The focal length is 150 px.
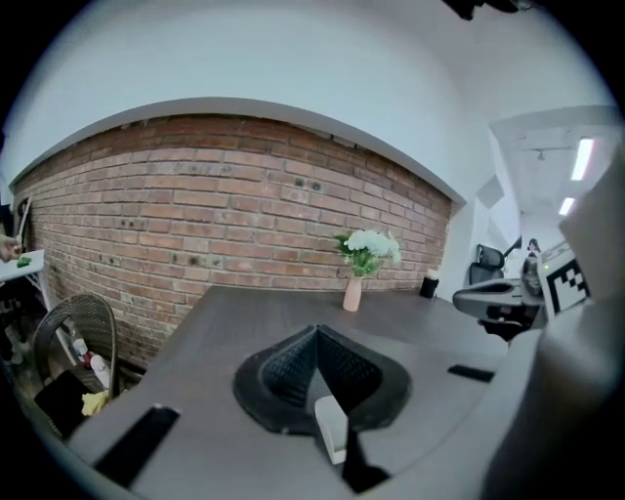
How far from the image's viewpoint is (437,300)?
2.215 feet

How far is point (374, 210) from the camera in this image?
0.674 m

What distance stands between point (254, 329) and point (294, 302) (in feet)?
0.648

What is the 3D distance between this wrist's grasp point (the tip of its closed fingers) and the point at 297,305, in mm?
420

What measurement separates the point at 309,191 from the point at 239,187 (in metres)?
0.271

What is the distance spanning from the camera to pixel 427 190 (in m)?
0.767

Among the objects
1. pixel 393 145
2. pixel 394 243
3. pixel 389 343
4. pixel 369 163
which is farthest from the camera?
pixel 369 163

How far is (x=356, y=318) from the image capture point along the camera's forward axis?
0.461 meters

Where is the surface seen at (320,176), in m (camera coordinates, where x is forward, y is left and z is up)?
(0.575, -0.024, 0.310)

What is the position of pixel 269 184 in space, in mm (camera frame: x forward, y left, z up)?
(526, 177, 256)

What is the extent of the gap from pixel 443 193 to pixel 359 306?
1018mm

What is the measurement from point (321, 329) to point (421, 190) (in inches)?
39.71

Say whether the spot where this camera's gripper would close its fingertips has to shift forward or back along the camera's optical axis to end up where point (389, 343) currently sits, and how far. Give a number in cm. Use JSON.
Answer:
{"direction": "forward", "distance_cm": 23.3}

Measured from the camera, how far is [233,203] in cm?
50.2

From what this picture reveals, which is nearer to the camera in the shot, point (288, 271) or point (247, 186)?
point (247, 186)

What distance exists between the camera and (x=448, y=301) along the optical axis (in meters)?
0.724

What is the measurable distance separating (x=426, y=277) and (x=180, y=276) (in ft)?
4.016

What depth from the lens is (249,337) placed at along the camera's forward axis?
305 mm

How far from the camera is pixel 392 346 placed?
0.330m

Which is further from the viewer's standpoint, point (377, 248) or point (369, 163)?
point (369, 163)

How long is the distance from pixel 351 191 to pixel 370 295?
1.622ft

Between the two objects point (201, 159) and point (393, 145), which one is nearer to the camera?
point (201, 159)

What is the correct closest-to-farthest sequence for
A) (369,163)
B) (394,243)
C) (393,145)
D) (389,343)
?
(389,343), (394,243), (393,145), (369,163)

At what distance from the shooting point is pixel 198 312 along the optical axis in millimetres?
339

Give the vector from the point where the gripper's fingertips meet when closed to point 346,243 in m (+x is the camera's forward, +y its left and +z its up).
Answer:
(0.316, -0.083, 0.073)

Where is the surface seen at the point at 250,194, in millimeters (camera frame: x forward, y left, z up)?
(514, 245, 212)

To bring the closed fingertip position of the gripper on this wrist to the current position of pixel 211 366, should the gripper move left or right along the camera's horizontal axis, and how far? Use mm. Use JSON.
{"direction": "left", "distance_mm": 202}
